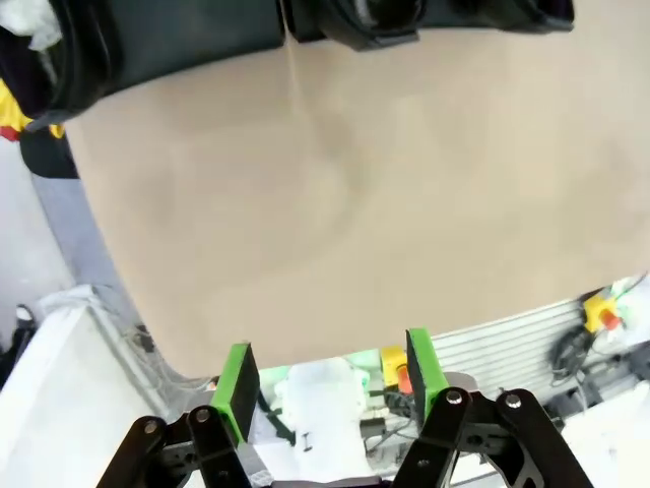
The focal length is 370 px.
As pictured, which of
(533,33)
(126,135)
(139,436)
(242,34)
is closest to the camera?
(139,436)

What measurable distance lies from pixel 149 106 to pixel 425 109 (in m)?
0.273

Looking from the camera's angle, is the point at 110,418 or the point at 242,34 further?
the point at 110,418

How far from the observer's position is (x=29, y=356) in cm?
116.9

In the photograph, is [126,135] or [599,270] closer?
[126,135]

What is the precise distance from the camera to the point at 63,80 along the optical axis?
0.159 metres

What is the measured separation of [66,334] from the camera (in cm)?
128.0

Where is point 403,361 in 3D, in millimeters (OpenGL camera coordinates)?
(142, -204, -645)

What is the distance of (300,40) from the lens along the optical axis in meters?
0.249

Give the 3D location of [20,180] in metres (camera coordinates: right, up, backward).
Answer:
(-1.325, 0.300, -1.187)

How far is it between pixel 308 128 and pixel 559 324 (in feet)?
2.472

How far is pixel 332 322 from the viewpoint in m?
0.469

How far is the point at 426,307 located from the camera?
0.474 m

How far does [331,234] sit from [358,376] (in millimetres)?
383

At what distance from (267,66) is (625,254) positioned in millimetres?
611

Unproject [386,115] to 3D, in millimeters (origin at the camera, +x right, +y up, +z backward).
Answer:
(59, 132, -344)

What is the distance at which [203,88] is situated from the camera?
0.313m

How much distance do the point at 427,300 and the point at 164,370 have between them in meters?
1.660

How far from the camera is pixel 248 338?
0.467 m

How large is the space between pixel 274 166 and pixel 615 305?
0.875 meters

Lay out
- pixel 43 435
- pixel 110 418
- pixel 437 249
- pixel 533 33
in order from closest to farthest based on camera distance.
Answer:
pixel 533 33 → pixel 437 249 → pixel 43 435 → pixel 110 418

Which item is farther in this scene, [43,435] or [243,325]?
[43,435]

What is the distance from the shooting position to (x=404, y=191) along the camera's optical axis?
0.388 metres
